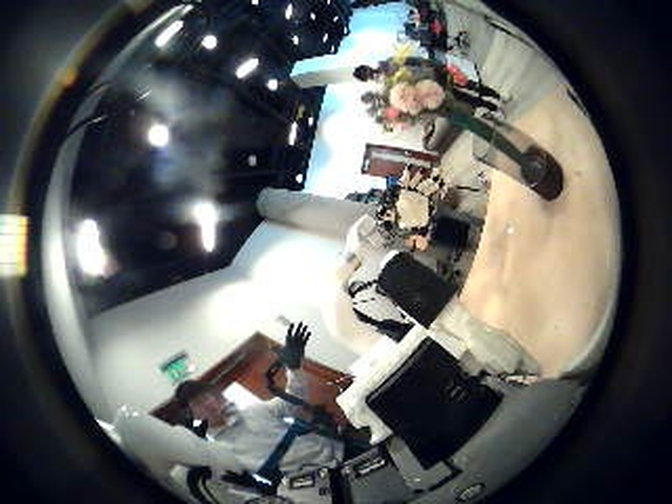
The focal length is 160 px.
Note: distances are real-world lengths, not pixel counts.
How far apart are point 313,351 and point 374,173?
3.753m

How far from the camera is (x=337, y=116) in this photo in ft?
11.945

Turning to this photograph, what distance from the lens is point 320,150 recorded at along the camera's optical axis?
405.5cm

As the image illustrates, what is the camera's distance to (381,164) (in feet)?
11.261

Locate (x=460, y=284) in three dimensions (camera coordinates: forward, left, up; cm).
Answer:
(155.7, -156.9, -43.9)

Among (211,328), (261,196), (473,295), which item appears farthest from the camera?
(261,196)

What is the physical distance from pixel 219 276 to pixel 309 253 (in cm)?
161.3

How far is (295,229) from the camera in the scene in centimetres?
316.4

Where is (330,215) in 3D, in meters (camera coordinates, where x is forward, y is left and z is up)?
(2.613, 0.014, 0.555)

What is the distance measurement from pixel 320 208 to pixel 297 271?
112.3cm

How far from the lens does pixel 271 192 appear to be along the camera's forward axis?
9.807ft

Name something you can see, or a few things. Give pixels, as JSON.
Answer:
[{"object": "vase", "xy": [517, 169]}, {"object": "flowers", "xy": [412, 89]}]

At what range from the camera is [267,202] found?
116.03 inches

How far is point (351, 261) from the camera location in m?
0.589

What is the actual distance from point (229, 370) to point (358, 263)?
5.322ft

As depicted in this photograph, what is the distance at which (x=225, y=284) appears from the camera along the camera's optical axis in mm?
2157

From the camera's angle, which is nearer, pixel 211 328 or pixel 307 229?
pixel 211 328

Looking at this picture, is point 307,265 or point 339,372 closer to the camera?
point 339,372
